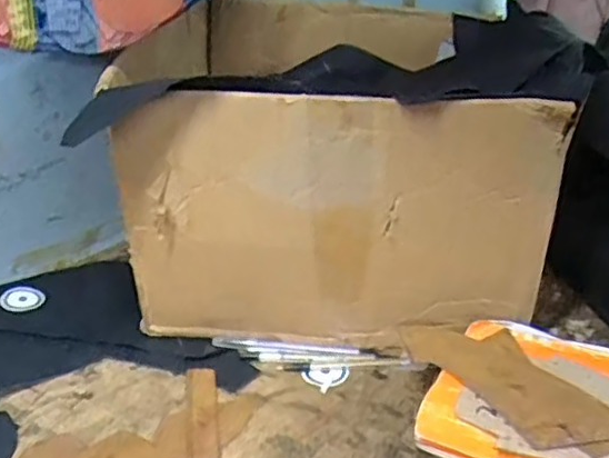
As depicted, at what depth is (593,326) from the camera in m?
0.65

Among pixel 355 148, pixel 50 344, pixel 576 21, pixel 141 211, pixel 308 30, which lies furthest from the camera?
pixel 576 21

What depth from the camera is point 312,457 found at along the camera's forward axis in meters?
0.51

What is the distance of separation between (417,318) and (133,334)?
25.5cm

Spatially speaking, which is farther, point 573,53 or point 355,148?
point 573,53

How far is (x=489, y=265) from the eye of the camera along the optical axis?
57.6 cm

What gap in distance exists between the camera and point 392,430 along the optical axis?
0.53 metres

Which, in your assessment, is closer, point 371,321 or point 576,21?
point 371,321

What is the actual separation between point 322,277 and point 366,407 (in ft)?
0.36

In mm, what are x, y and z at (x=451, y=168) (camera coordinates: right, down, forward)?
(111, -46, 524)

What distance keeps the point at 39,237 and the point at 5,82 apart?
0.17 meters

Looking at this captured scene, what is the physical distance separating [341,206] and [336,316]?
113 millimetres

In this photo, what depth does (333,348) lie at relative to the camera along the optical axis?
0.61 meters

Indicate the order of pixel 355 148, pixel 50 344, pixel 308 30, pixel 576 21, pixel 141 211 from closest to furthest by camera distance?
pixel 355 148 < pixel 141 211 < pixel 50 344 < pixel 308 30 < pixel 576 21

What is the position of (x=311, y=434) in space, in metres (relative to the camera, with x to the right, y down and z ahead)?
(0.006, 0.156, 0.530)

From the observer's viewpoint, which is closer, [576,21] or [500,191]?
[500,191]

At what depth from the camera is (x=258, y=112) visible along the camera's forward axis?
1.639ft

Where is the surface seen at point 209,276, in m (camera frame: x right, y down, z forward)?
(-0.080, 0.040, 0.587)

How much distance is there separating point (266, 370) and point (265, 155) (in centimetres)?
19.5

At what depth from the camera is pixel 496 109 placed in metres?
0.50

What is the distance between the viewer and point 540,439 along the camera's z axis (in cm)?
45.7

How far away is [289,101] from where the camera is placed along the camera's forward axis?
49.6cm

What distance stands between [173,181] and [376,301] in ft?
0.65
